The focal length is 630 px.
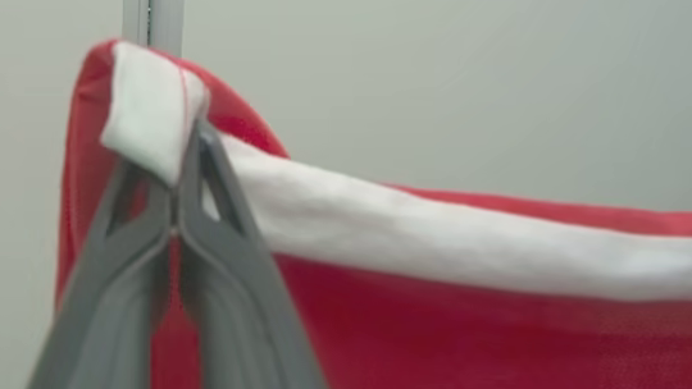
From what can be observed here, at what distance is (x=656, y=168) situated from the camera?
3.250ft

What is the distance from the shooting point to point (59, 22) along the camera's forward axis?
54.5 centimetres

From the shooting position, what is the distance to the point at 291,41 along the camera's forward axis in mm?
671

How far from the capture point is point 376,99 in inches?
29.20

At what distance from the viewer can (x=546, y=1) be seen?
32.84 inches

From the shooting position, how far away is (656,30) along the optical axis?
3.087ft

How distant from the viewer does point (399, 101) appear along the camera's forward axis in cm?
75.8

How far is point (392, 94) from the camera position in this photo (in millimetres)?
752

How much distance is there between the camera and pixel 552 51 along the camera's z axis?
33.78 inches
